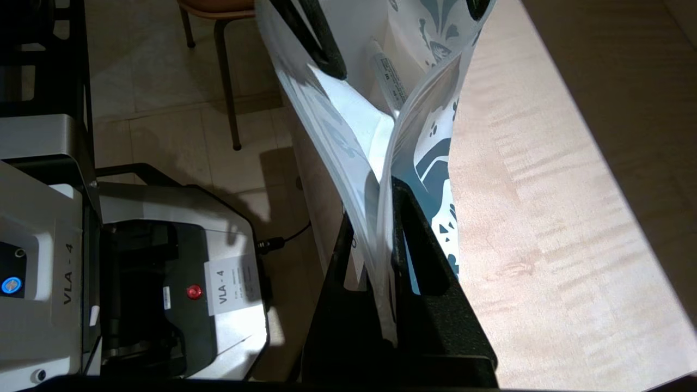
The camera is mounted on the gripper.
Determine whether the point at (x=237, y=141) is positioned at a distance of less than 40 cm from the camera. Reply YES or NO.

NO

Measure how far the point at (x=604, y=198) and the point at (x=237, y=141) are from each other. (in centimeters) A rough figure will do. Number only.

95

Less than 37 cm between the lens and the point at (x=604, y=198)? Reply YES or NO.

YES

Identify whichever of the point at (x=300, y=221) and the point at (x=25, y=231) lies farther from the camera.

point at (x=300, y=221)

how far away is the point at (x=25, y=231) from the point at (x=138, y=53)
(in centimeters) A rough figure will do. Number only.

108

